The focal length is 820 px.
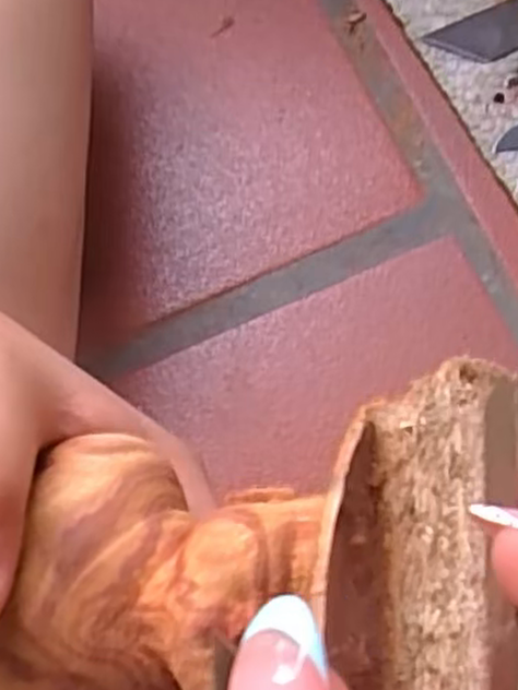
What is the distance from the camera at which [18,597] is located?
0.139 m

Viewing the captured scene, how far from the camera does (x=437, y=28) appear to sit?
46.3 cm

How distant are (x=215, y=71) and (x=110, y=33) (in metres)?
0.061

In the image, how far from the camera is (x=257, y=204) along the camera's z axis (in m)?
0.433

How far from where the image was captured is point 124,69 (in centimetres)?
46.9

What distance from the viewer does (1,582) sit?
0.135 meters

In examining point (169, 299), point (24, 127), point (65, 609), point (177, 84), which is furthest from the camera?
point (177, 84)

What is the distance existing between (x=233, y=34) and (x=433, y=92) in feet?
0.366

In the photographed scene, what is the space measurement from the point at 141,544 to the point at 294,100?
0.349 meters

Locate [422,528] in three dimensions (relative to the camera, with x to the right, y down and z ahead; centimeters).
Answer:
(2.5, 2.8, 12.1)

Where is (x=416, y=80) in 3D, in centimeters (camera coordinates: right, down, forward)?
(8.5, -13.7, 45.7)

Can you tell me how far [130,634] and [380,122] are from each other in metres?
0.359

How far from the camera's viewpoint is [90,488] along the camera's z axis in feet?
0.503

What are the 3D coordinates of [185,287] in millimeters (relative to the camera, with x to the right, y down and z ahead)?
(-35, -26, 422)

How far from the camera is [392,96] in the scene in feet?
1.496

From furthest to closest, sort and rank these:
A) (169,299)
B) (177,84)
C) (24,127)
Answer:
(177,84) > (169,299) > (24,127)

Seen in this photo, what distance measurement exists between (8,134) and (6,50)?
0.031m

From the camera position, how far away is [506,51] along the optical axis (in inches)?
17.90

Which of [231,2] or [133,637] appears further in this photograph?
[231,2]

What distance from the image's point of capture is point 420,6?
465mm

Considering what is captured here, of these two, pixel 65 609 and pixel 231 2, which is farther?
pixel 231 2

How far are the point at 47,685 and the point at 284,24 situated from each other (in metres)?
0.409

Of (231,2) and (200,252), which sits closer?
(200,252)
